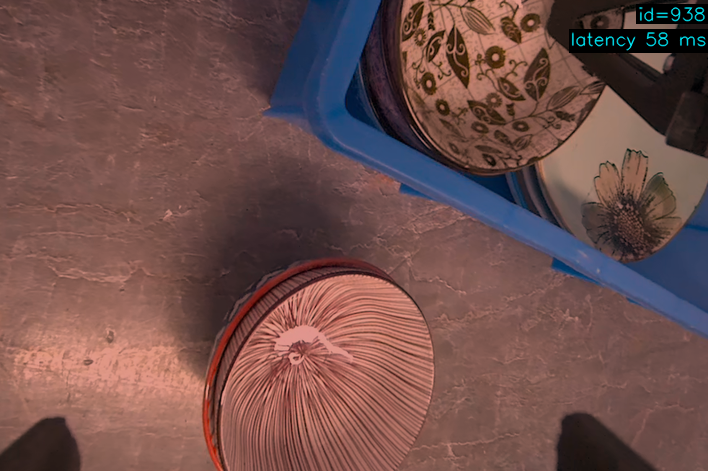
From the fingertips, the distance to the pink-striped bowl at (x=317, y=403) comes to 19.0 cm.
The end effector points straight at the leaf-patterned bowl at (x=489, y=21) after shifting 9.9 cm to the right and 3.9 cm up.
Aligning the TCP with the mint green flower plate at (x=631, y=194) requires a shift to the right.
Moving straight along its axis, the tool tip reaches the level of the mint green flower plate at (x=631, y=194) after 24.7 cm.
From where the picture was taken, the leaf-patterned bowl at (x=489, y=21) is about 25.4 cm away.
